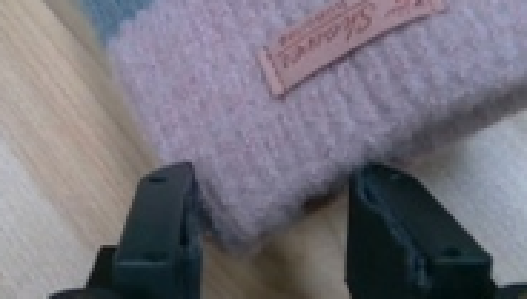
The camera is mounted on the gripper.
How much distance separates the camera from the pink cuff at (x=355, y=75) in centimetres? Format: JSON {"result_cm": 10}
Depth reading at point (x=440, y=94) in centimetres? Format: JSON {"result_cm": 10}
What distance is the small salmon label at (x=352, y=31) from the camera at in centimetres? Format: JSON {"result_cm": 10}
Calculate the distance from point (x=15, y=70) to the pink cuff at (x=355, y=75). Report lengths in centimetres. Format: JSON {"result_cm": 8}
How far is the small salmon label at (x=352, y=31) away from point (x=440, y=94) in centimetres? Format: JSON {"result_cm": 2}
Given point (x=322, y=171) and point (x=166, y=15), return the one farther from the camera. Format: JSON {"result": "point (x=166, y=15)"}
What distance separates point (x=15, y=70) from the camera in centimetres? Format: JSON {"result_cm": 13}
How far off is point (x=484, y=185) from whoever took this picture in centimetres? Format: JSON {"result_cm": 13}
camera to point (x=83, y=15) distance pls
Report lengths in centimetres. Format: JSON {"result_cm": 14}
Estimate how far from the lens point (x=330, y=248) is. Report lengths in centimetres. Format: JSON {"result_cm": 13}
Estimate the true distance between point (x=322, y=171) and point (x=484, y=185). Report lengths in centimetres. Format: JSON {"result_cm": 5}
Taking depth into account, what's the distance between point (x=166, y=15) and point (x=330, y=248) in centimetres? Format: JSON {"result_cm": 6}
